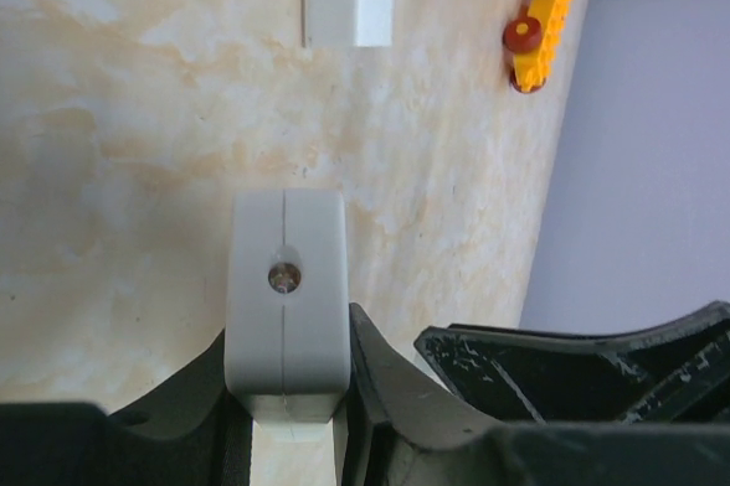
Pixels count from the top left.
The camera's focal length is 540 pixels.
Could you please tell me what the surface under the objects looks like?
A beige and cream mottled surface
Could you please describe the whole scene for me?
Dark gripper jaws hold a pale, rounded block-like object with a seam and a screw hole over a mottled beige surface. Part of another white object is at the top, and a yellow toy-like object with dark red round parts is near the upper right. A plain greyish-purple area lies beyond the surface's edge, and a scuffed dark piece is at the lower right.
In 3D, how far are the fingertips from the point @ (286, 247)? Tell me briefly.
Approximately 2.2 in.
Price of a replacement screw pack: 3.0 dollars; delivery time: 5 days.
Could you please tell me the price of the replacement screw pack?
The replacement screw pack costs 3.0 dollars.
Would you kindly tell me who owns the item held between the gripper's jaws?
I'm sorry, but the photo doesn't show who owns it.
